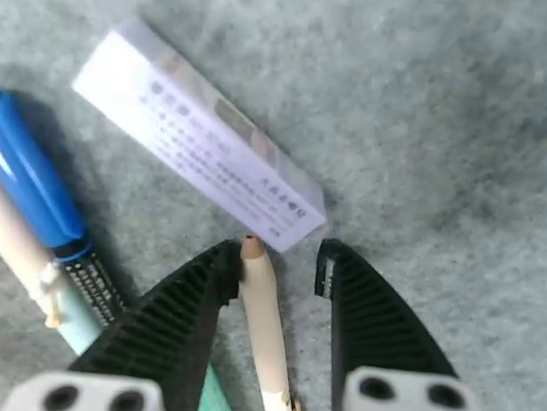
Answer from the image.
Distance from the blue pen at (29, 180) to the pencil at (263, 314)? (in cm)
8
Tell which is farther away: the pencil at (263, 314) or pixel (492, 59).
pencil at (263, 314)
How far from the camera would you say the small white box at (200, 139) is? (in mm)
93
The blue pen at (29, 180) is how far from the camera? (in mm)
109
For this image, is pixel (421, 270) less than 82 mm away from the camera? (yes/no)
No.
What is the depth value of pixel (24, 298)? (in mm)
148
